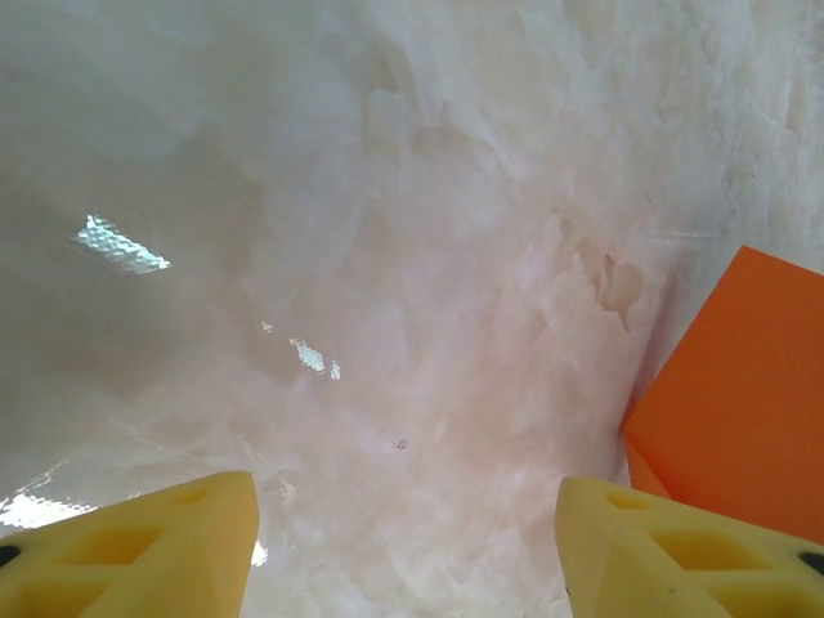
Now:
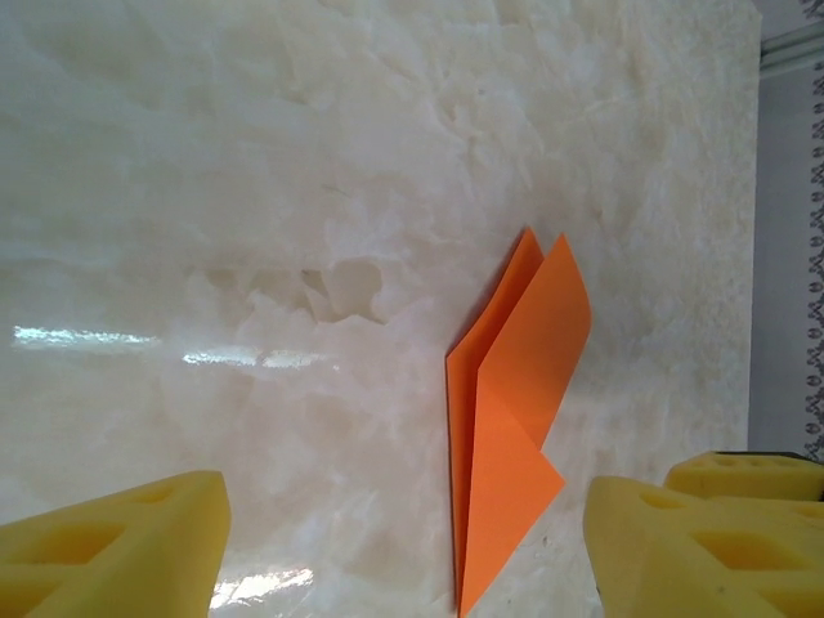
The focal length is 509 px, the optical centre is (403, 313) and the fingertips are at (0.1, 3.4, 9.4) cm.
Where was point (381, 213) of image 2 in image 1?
[664, 238]
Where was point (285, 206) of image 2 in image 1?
[619, 194]
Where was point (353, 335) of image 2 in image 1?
[609, 328]
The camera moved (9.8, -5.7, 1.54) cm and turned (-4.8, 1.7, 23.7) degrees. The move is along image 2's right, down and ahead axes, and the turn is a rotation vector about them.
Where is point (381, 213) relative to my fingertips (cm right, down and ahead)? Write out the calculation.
In image 1: (664, 238)
Lens distortion: small
Corrected for the turn = (664, 238) rotated by (4.8, -1.7, -23.7) degrees = (591, 99)
Shift in x = 591 - 381 = 210 px
Pixels from centre = 591 - 403 = 188 px
Depth = (focal length * move right - pixels from centre * move ahead) / shift = (509 * 9.8 - 188 * 1.54) / 210 = (4988.2 - 289.52) / 210 = 4698.68 / 210 = 22.4 cm
Right of the camera = (x - centre x) * depth / focal length = (381 - 403) * 22.4 / 509 = -1.0 cm
Down from the camera = (y - centre y) * depth / focal length = (213 - 313) * 22.4 / 509 = -4.4 cm
Offset = (right, down, depth) - fingertips = (-1.0, -4.4, 22.4) - (0.1, 3.4, 9.4) = (-1.1, -7.8, 13.0) cm
Would closing now pinch that exact spot? no
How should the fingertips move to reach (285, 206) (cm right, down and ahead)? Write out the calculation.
In image 1: (619, 194)
Lens distortion: small
Corrected for the turn = (619, 194) rotated by (4.8, -1.7, -23.7) degrees = (532, 75)
Shift in x = 532 - 285 = 247 px
Pixels from centre = 532 - 403 = 129 px
Depth = (focal length * move right - pixels from centre * move ahead) / shift = (509 * 9.8 - 129 * 1.54) / 247 = (4988.2 - 198.66) / 247 = 4789.54 / 247 = 19.4 cm
Right of the camera = (x - centre x) * depth / focal length = (285 - 403) * 19.4 / 509 = -4.5 cm
Down from the camera = (y - centre y) * depth / focal length = (206 - 313) * 19.4 / 509 = -4.1 cm
Offset = (right, down, depth) - fingertips = (-4.5, -4.1, 19.4) - (0.1, 3.4, 9.4) = (-4.6, -7.5, 10.0) cm
Would closing now pinch that exact spot? no
